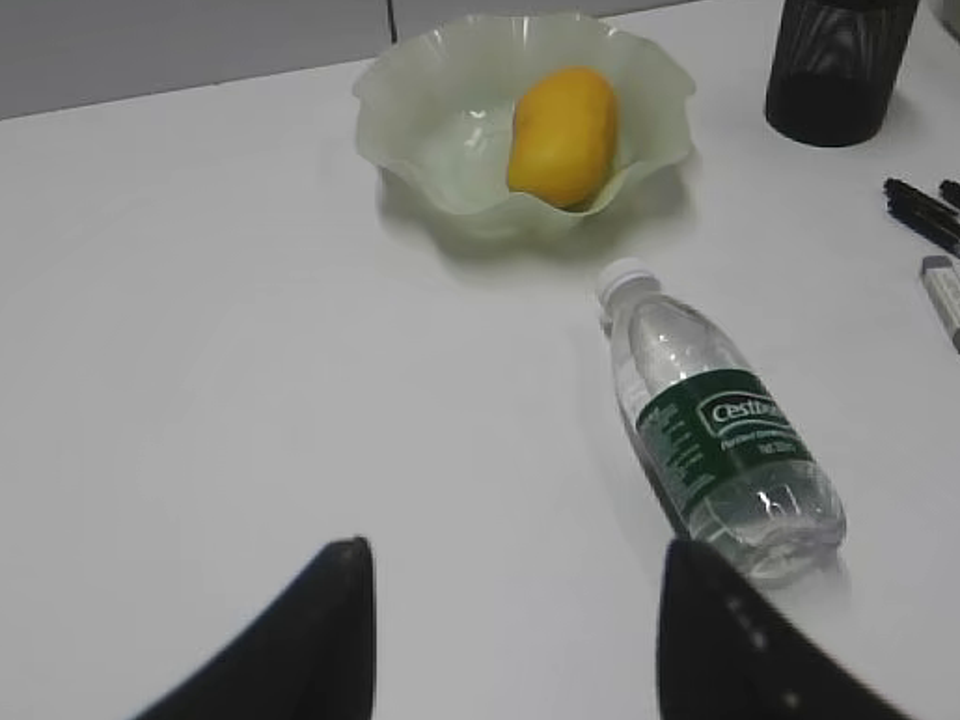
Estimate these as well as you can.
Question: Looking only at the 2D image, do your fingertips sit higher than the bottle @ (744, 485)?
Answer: No.

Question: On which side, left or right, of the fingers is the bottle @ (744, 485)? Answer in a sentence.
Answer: To reach the bottle @ (744, 485), the hand has to go right.

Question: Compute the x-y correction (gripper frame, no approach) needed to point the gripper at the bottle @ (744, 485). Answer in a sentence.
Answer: It's 94 millimeters to the right and 99 millimeters down in the gripper's frame.

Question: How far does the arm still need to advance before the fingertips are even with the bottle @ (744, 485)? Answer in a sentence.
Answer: The remaining forward travel before the fingers are even with the bottle @ (744, 485) is 219 millimeters.

